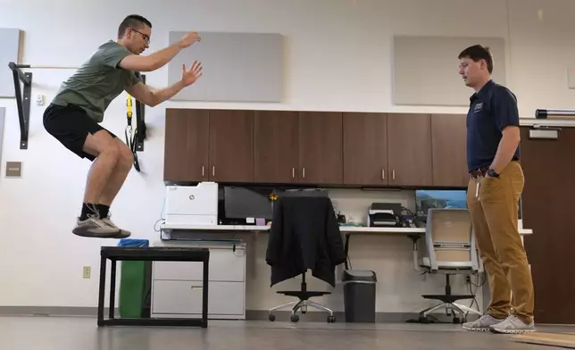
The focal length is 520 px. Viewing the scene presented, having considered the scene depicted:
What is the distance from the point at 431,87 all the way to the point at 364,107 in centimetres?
82

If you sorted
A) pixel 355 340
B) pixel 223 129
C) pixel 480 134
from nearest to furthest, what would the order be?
pixel 355 340 → pixel 480 134 → pixel 223 129

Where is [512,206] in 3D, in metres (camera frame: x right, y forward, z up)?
(1.36, 3.15, -0.19)

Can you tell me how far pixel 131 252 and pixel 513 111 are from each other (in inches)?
102

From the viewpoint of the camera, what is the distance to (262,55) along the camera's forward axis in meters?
6.10

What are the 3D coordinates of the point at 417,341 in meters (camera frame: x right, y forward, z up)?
(0.67, 2.67, -0.85)

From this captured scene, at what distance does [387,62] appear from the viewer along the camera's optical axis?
6.22 meters

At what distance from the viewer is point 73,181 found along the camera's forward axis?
5906mm

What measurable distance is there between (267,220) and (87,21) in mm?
3186

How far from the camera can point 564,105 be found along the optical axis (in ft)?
20.3

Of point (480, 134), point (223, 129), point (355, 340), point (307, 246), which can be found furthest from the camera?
point (223, 129)

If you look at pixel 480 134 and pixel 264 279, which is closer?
pixel 480 134

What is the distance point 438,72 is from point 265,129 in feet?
7.15

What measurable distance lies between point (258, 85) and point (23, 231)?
311 centimetres

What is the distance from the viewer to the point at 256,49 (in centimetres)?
611

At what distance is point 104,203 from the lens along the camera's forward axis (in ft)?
10.0

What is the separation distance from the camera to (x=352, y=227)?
17.8ft

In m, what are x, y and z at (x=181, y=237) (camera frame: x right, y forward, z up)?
(-1.12, 5.52, -0.66)

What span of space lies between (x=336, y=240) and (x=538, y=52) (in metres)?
3.59

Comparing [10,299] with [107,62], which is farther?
[10,299]

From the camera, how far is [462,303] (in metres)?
5.90

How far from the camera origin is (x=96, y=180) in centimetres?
291
